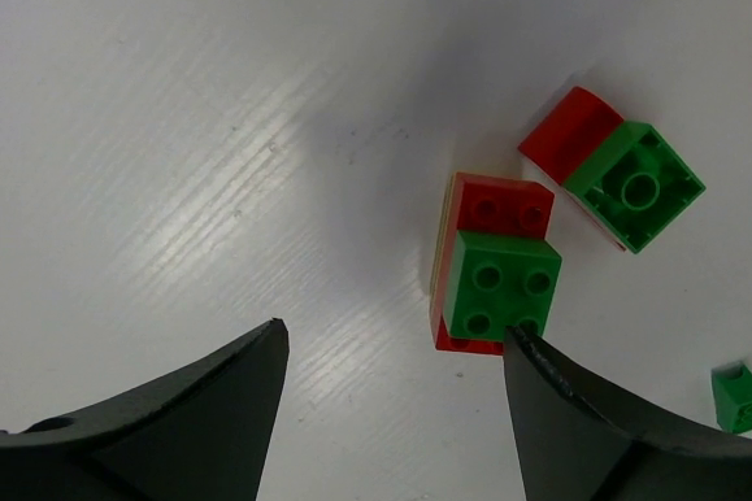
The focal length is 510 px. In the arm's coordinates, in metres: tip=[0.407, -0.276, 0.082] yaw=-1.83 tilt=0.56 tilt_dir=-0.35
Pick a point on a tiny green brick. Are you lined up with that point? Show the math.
Tiny green brick: at (740, 395)
Going straight down, the gripper lands at: (392, 260)
Error right in the picture ~ 0.163 m
Error up in the picture ~ -0.064 m
Picture right, in the arm's axes = (cos(yaw), sin(yaw)) = (cos(-1.83), sin(-1.83)) = (-0.256, -0.967)
Picture up, in the arm's axes = (-sin(yaw), cos(yaw)) = (0.967, -0.256)
Move = error right * picture right + error up * picture up = 0.163 * (-0.256, -0.967) + (-0.064) * (0.967, -0.256) = (-0.104, -0.141) m
Goal = tip + move = (0.407, -0.276) + (-0.104, -0.141) = (0.303, -0.417) m
Distance to move = sqrt((-0.104)**2 + (-0.141)**2) = 0.175 m
Lined up (within 0.02 m)? 0.175 >= 0.02, so no
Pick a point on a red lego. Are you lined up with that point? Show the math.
Red lego: at (581, 122)
Going straight down, the gripper lands at: (392, 260)
Error right in the picture ~ 0.069 m
Error up in the picture ~ 0.057 m
Picture right, in the arm's axes = (cos(yaw), sin(yaw)) = (cos(-1.83), sin(-1.83)) = (-0.256, -0.967)
Picture up, in the arm's axes = (-sin(yaw), cos(yaw)) = (0.967, -0.256)
Move = error right * picture right + error up * picture up = 0.069 * (-0.256, -0.967) + 0.057 * (0.967, -0.256) = (0.037, -0.081) m
Goal = tip + move = (0.407, -0.276) + (0.037, -0.081) = (0.444, -0.357) m
Distance to move = sqrt(0.037**2 + (-0.081)**2) = 0.089 m
Lined up (within 0.02 m)? 0.089 >= 0.02, so no
